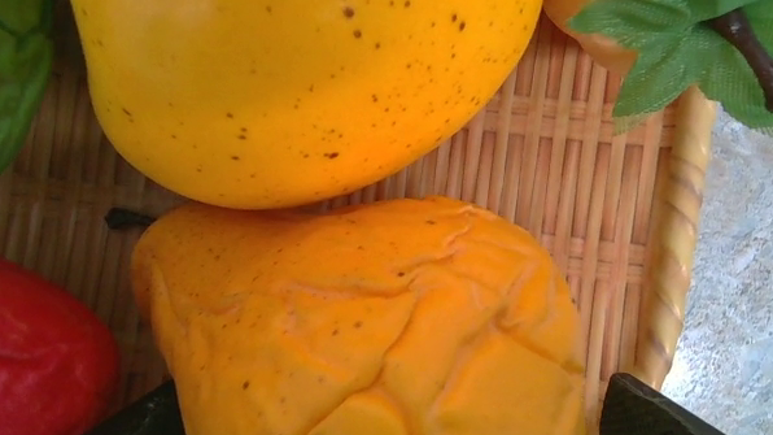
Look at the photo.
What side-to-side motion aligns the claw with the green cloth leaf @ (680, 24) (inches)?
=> Around 1.7 in to the right.
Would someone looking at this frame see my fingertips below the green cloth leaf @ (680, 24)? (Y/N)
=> Y.
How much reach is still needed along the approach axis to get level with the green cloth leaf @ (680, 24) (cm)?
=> That'd be 1.3 cm.
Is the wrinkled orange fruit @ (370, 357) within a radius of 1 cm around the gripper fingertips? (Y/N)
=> N.
